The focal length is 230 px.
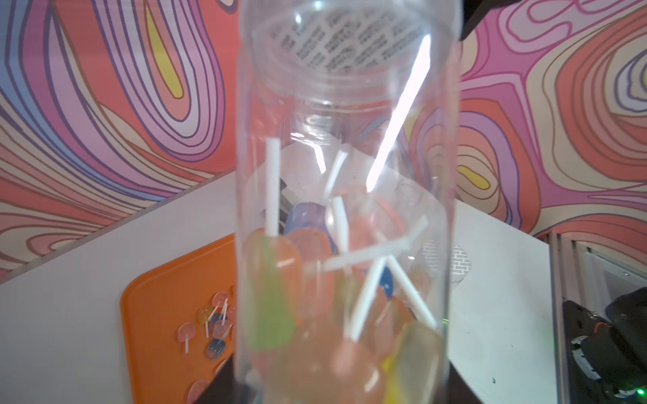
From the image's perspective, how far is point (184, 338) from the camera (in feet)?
1.000

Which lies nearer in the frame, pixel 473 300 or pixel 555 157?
pixel 473 300

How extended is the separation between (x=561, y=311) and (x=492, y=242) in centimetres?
15.1

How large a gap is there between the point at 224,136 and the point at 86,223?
0.309 meters

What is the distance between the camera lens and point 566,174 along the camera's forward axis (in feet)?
1.655

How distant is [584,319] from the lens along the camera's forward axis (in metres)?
0.391

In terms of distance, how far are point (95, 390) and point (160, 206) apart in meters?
0.308

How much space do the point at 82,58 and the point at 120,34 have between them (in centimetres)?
6.5

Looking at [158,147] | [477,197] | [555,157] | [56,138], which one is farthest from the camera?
[477,197]

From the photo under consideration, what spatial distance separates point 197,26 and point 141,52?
11.5 centimetres

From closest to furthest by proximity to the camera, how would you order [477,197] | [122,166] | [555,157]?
[122,166] < [555,157] < [477,197]

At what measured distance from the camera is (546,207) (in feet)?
1.812

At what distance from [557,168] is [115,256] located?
2.964ft

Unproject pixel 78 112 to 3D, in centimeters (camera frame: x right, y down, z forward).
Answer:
(-38.7, -12.6, 35.4)

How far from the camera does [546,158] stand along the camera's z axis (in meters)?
0.512

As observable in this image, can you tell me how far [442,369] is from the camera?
69 mm

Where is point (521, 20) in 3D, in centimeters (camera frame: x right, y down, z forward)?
(38.9, -33.1, 44.7)

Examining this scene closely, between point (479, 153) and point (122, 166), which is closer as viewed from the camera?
point (122, 166)

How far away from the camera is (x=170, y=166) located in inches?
19.66

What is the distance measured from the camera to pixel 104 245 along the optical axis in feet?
1.301

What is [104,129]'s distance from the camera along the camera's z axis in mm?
387

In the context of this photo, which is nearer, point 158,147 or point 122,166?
point 122,166

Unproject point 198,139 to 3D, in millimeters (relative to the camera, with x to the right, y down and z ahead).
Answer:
(-292, -129, 524)
